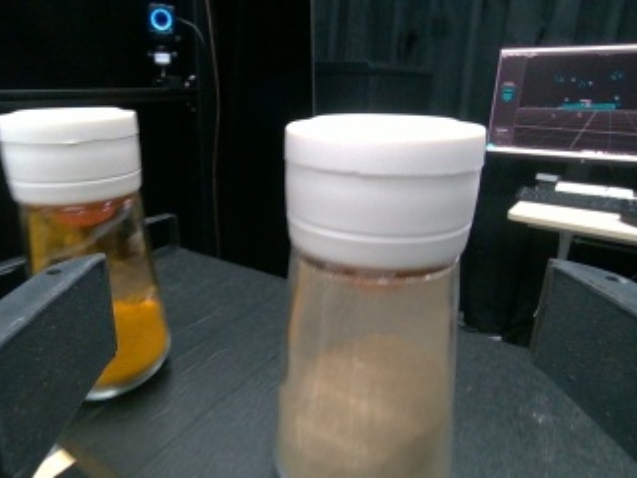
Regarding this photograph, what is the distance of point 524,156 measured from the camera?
5.678 feet

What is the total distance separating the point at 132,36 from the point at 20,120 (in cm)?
119.9

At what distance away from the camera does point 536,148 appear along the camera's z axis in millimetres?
1690

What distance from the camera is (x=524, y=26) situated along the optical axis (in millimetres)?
1831

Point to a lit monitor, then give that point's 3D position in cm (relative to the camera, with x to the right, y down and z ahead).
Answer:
(604, 102), at (97.1, -46.6, 155.8)

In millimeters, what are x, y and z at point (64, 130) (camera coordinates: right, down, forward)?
(-99, -42, 160)

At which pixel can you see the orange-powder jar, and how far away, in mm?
(86, 239), 179 mm

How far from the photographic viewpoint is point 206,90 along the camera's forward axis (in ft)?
4.364

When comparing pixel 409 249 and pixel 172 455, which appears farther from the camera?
pixel 172 455

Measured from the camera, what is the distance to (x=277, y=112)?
1.266 metres

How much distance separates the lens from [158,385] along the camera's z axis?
0.712ft

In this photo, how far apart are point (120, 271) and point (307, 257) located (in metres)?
0.111

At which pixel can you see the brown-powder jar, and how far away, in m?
(373, 299), 0.119 m

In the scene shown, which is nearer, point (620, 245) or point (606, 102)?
point (606, 102)

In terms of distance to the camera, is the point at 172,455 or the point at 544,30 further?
the point at 544,30

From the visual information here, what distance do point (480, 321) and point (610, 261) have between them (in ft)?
2.004

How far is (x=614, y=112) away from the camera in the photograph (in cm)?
155.3

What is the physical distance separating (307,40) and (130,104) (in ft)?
1.719

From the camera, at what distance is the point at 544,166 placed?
1818mm

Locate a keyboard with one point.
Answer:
(608, 200)

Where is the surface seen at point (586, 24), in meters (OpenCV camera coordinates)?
(1.002, -0.806, 1.711)
